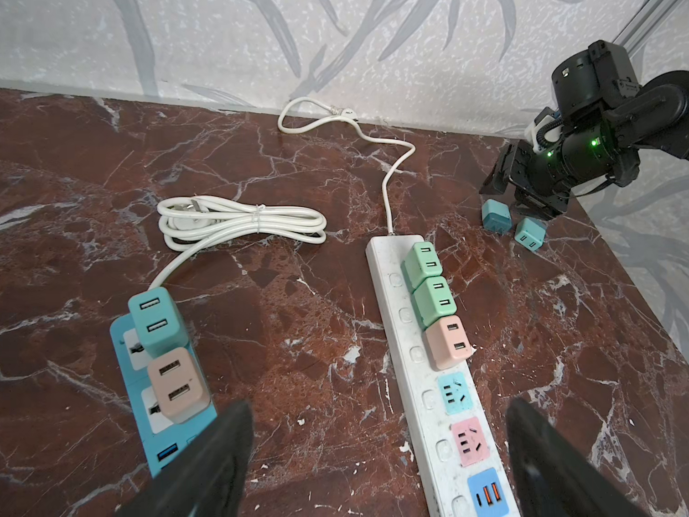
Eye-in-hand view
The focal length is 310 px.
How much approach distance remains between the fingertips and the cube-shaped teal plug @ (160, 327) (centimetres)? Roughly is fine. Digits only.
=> 12
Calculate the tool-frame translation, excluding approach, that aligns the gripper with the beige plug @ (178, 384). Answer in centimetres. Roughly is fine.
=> left 14; down 9
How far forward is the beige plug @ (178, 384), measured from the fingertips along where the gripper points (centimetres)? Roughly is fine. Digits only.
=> 9
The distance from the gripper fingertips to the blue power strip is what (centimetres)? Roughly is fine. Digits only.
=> 23
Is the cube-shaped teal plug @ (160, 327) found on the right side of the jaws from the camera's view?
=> No
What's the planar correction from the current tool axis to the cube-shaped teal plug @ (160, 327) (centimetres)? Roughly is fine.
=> left 16; down 7
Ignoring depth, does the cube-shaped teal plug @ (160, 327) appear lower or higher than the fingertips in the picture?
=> Higher
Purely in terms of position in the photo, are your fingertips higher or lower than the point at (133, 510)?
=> Higher
